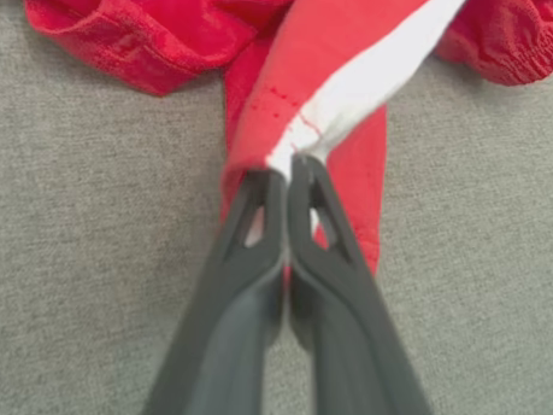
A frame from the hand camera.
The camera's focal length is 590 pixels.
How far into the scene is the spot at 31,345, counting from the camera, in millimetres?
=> 143mm
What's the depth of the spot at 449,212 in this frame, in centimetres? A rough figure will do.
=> 22cm
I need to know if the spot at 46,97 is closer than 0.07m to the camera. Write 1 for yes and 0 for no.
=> 0
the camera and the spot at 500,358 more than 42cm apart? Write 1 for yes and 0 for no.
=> 0
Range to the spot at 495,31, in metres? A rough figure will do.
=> 0.23m
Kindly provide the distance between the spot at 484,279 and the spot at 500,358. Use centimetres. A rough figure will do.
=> 3cm
